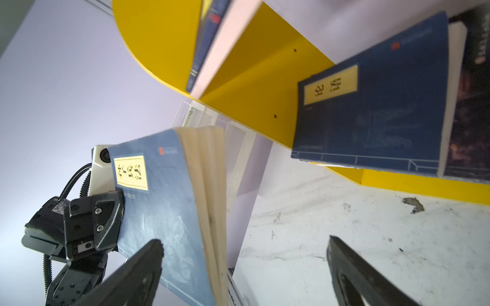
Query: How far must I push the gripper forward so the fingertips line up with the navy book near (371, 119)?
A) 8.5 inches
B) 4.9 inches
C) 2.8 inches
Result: B) 4.9 inches
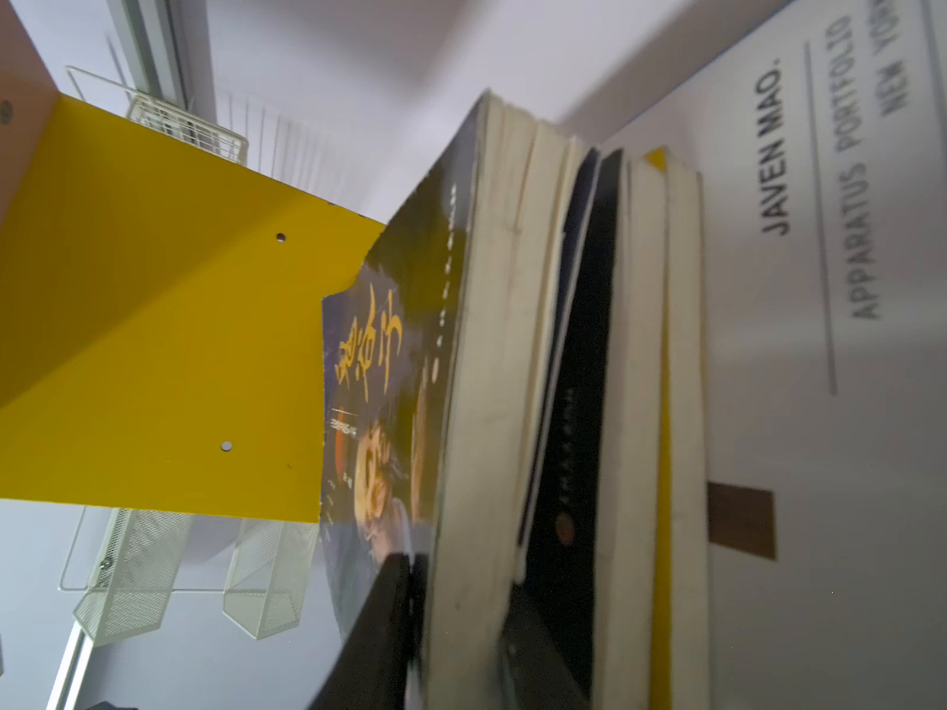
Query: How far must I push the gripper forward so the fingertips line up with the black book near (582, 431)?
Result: 0.4 inches
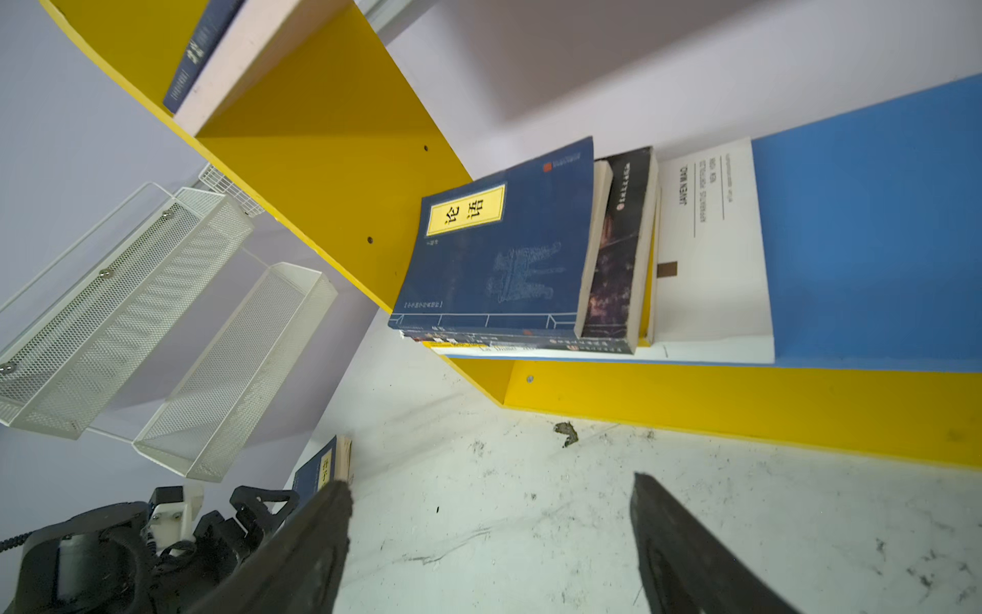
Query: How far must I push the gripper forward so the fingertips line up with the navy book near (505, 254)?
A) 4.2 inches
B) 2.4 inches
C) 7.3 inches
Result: C) 7.3 inches
